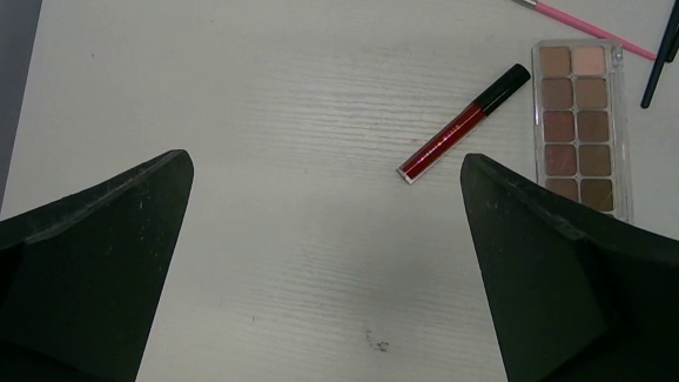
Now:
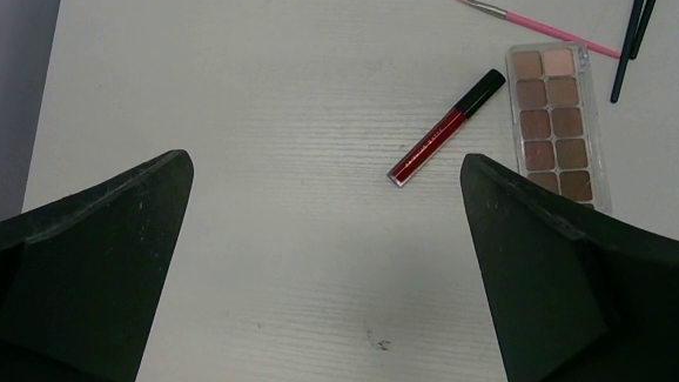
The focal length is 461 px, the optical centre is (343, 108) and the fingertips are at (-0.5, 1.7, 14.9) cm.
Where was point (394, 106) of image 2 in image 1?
[408, 96]
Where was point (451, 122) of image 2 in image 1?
[469, 119]
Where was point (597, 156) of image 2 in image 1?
[622, 165]
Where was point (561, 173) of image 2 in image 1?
[582, 180]
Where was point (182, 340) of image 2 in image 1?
[173, 329]
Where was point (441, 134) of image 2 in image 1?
[457, 131]
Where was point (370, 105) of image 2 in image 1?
[383, 93]
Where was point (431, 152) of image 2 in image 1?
[445, 149]
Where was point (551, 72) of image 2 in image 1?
[580, 71]
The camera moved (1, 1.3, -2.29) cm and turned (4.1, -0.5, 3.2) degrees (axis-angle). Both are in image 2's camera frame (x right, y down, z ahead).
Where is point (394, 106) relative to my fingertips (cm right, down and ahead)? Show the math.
In image 1: (408, 96)
Lens distortion: small
Without the rotation = (408, 96) rotated by (-4.1, 0.5, -3.2) degrees = (412, 125)
Shift in y = 125 − 106 = 19 px
Pixels from centre = 125 − 108 = 17 px
Depth = (focal length × move down − pixels from centre × move ahead) ÷ shift = (461 × 1.3 − 17 × (-2.29)) ÷ 19 = (599.3 − (-38.93)) ÷ 19 = 638.23 ÷ 19 = 33.6 cm
Right of the camera = (x − centre x) × depth ÷ focal length = (394 − 343) × 33.6 ÷ 461 = 3.7 cm
Down from the camera = (y − centre y) × depth ÷ focal length = (106 − 108) × 33.6 ÷ 461 = -0.1 cm
From the fingertips = (right, down, depth) − fingertips = (3.7, -0.1, 33.6) − (-0.5, 1.7, 14.9) = (4.2, -1.8, 18.7) cm
Is that point where the fingertips would close? no
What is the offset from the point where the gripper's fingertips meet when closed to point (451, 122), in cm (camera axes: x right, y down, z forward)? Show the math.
In image 1: (469, 119)
Lens distortion: small
Without the rotation = (469, 119) rotated by (-4.1, 0.5, -3.2) degrees = (475, 145)
Shift in x = 475 − 451 = 24 px
Pixels from centre = 475 − 343 = 132 px
Depth = (focal length × move right − pixels from centre × move ahead) ÷ shift = (461 × 1 − 132 × (-2.29)) ÷ 24 = (461 − (-302.28)) ÷ 24 = 763.28 ÷ 24 = 31.8 cm
Right of the camera = (x − centre x) × depth ÷ focal length = (451 − 343) × 31.8 ÷ 461 = 7.4 cm
Down from the camera = (y − centre y) × depth ÷ focal length = (122 − 108) × 31.8 ÷ 461 = 1.0 cm
From the fingertips = (right, down, depth) − fingertips = (7.4, 1.0, 31.8) − (-0.5, 1.7, 14.9) = (7.9, -0.7, 16.9) cm
Is that point where the fingertips would close? no
